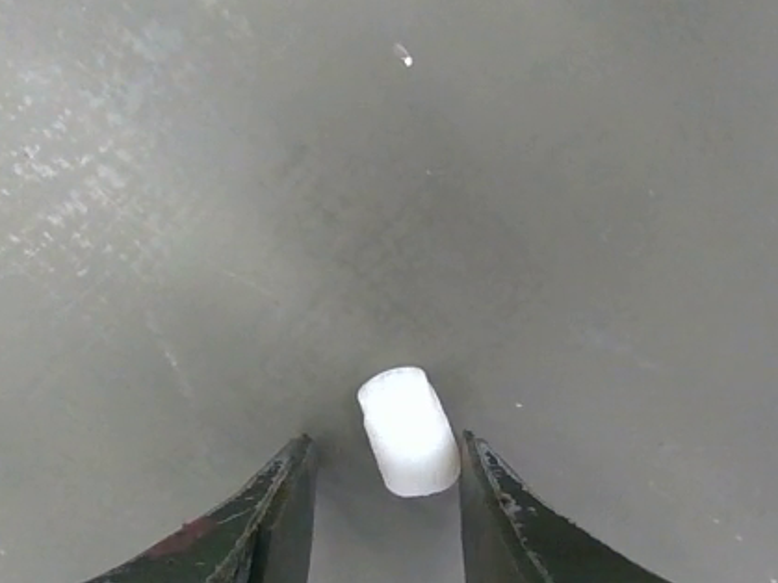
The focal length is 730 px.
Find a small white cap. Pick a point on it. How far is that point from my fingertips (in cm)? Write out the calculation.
Where the fingertips would meet: at (388, 458), depth ≈ 14.9 cm
Small white cap: at (409, 427), depth ≈ 14.1 cm
Ahead = object depth - fingertip depth = 14.1 - 14.9 = -0.8 cm
Right of the fingertips ≈ 0.4 cm
Down from the fingertips ≈ -0.7 cm
Distance = √(ahead² + right² + down²) = √((-0.8)² + 0.4² + (-0.7)²) = 1.1 cm
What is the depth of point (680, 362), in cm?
15.5
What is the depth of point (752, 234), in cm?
14.6
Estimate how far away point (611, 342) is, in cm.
15.1
